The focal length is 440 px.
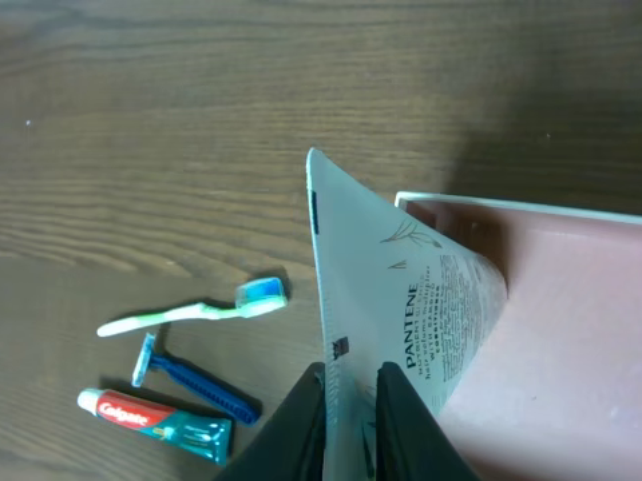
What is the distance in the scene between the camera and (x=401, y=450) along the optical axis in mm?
61

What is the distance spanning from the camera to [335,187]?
93 millimetres

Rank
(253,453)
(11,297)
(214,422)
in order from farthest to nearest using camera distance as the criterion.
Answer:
(11,297) → (214,422) → (253,453)

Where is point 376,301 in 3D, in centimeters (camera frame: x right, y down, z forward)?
(1.3, 1.4, 9.9)

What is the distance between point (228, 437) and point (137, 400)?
3.54 inches

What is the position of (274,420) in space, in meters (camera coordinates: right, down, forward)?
(-0.007, 0.030, 0.072)

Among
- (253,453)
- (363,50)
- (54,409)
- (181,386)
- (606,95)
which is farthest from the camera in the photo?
(54,409)

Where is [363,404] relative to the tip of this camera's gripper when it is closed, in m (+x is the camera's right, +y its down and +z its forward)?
(0.002, -0.001, -0.007)

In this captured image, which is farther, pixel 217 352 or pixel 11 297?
pixel 11 297

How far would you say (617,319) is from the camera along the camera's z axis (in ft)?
0.75

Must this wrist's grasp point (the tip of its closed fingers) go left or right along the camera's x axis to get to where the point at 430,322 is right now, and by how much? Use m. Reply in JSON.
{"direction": "right", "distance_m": 0.025}

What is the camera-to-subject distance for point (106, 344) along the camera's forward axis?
39.9cm

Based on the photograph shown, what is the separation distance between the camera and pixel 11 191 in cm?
47.0

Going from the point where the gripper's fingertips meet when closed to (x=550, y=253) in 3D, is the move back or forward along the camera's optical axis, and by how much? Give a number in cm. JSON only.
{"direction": "forward", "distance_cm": 15.1}

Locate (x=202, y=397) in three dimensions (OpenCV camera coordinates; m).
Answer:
(-0.089, 0.120, 0.337)

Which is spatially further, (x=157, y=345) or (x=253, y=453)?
(x=157, y=345)

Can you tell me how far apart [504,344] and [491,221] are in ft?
0.25

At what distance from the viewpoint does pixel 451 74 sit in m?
0.28

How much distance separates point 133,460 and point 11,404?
0.546 feet

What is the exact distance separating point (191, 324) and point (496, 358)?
234 mm

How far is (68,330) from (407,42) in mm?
389

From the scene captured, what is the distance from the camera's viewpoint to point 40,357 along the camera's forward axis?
43.5 centimetres

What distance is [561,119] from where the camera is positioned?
0.815 ft

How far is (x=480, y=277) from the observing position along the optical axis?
0.18 metres

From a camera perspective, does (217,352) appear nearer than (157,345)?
Yes

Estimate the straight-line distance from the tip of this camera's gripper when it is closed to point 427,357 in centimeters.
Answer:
3.4

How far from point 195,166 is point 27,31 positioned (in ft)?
0.92
